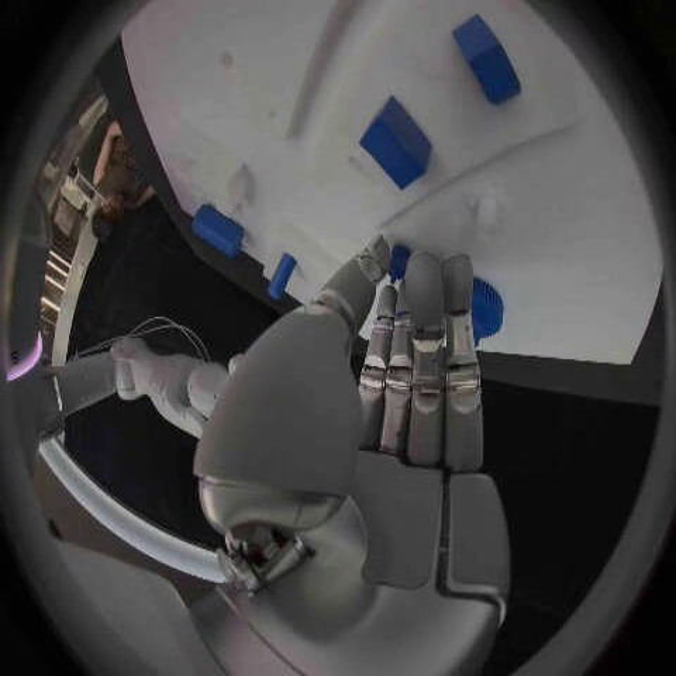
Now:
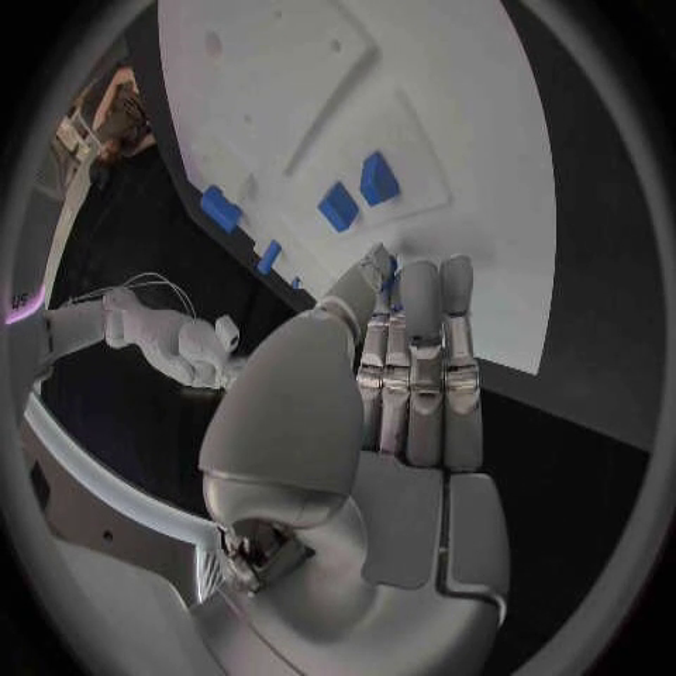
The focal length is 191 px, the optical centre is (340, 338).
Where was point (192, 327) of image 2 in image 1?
[202, 371]
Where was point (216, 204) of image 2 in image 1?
[211, 225]
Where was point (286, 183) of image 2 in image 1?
[294, 159]
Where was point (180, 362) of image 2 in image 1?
[192, 414]
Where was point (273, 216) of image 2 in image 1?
[281, 220]
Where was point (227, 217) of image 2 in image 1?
[226, 239]
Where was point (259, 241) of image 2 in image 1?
[268, 260]
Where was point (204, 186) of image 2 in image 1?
[196, 206]
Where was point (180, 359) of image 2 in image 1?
[192, 411]
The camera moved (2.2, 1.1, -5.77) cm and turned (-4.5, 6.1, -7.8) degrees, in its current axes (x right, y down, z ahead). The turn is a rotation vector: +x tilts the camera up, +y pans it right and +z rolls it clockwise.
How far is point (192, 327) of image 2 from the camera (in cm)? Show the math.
Match in image 1: (202, 371)
Lens distortion: too large to triangulate
Depth by eye ≈ 31.2 cm
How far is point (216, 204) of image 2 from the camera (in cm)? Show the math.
Match in image 1: (211, 225)
Lens distortion: too large to triangulate
Depth by eye ≈ 20.9 cm
